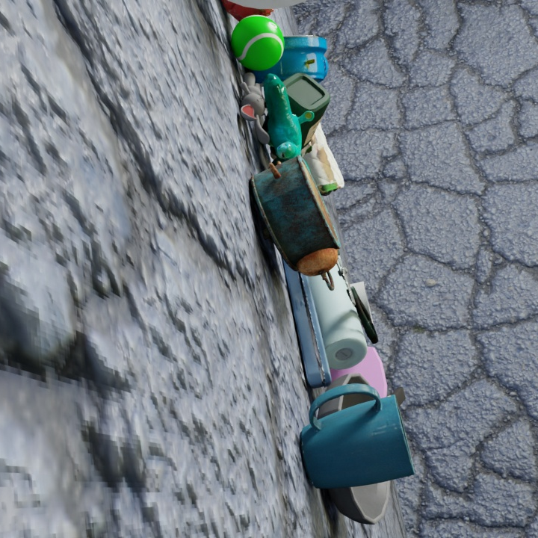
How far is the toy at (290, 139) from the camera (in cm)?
106.7
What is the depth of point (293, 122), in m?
0.907
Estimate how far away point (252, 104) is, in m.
0.793
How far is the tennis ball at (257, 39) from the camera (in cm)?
84.6
